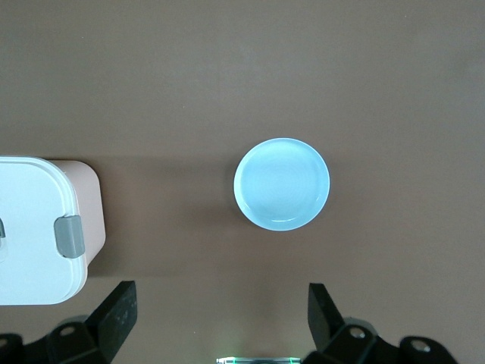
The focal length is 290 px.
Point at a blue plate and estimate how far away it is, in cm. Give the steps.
Pixel: (282, 178)
Opposite edges: (234, 184), (329, 184)
Size in pixels = 329 − 234 = 95 px
True size ≈ 18.4 cm
Distance from the camera = focal length × true size / size in pixels = 290 × 18.4 / 95 = 56.2 cm
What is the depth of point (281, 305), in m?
0.641
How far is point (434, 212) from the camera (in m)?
0.601
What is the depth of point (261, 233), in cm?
60.8
